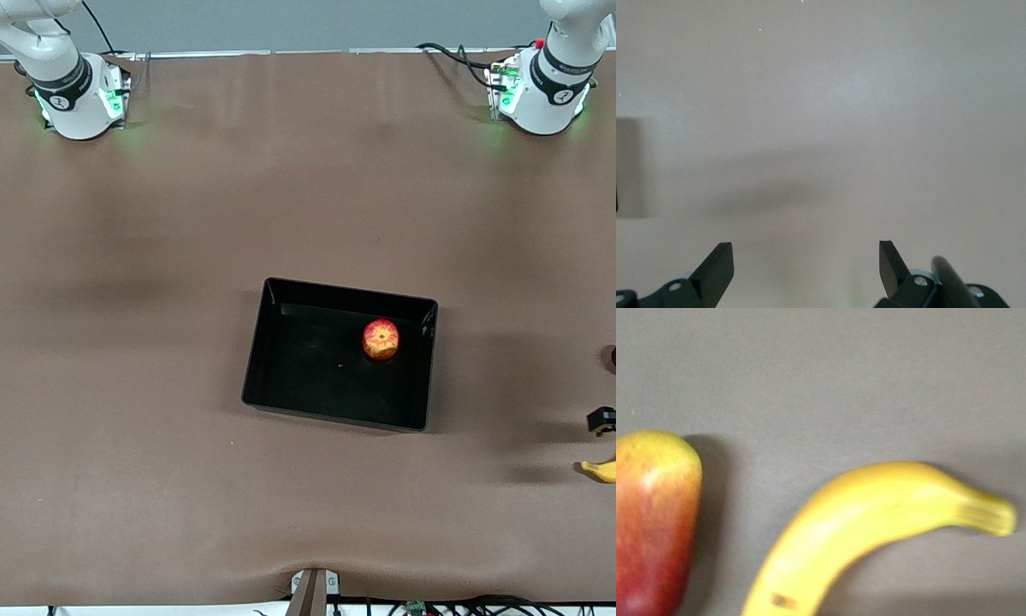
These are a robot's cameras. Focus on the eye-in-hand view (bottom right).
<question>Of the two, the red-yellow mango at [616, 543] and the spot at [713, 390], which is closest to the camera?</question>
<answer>the red-yellow mango at [616, 543]</answer>
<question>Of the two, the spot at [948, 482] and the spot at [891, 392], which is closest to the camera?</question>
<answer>the spot at [948, 482]</answer>
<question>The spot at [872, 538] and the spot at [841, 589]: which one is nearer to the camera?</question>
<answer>the spot at [872, 538]</answer>
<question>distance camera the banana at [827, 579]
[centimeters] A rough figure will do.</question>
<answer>about 21 cm</answer>
